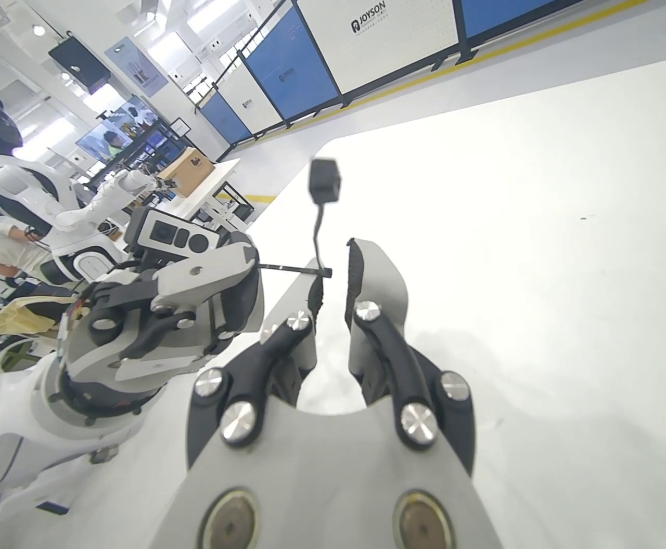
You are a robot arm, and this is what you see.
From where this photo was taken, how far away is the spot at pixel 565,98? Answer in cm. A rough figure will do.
29 cm.

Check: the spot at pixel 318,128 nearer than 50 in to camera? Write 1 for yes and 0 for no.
0

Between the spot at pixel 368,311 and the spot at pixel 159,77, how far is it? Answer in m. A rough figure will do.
5.42 m.

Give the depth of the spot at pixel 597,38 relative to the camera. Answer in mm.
1308 mm.

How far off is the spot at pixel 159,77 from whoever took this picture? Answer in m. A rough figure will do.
3.62 m.

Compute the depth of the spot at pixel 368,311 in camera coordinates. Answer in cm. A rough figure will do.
9 cm.

